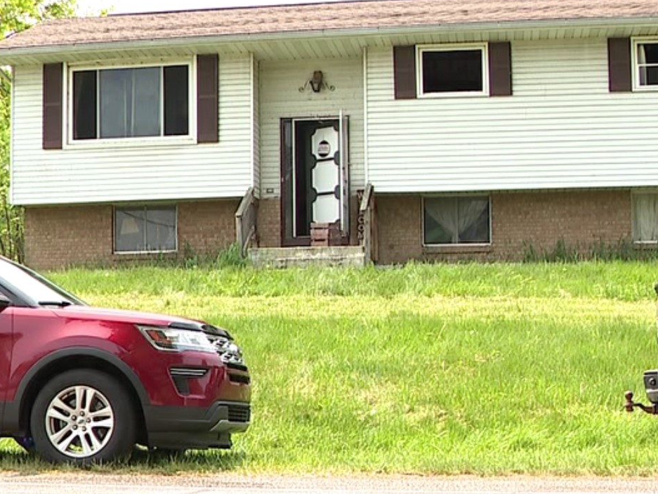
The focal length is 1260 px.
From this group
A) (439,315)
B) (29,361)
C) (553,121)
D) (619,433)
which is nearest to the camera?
(29,361)

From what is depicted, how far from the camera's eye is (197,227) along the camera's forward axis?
2606 cm

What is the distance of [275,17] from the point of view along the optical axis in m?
26.2

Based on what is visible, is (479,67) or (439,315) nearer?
(439,315)

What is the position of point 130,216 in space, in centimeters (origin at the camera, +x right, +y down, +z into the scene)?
(-417, -63, 2653)

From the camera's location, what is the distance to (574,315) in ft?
55.4

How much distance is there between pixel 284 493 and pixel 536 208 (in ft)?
57.0

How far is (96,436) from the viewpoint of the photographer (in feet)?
32.2

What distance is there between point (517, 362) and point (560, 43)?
496 inches

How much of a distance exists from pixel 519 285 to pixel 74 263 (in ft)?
34.3

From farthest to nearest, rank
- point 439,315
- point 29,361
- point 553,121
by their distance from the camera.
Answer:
point 553,121 → point 439,315 → point 29,361

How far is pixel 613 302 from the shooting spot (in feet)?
61.0

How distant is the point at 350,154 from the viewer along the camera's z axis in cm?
2594

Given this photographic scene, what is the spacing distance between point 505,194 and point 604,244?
87.1 inches

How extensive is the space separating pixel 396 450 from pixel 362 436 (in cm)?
53

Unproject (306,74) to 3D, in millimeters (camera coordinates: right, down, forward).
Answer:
(-469, -3608, 26463)

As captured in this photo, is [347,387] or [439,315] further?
[439,315]

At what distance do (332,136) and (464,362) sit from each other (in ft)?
41.5

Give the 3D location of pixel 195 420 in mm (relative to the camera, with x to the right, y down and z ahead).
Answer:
(-1038, 1350, 9782)

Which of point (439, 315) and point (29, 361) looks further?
point (439, 315)

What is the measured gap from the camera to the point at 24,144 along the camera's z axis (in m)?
26.4

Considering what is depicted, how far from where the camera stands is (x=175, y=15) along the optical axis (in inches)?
1086

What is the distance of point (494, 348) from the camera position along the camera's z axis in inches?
570
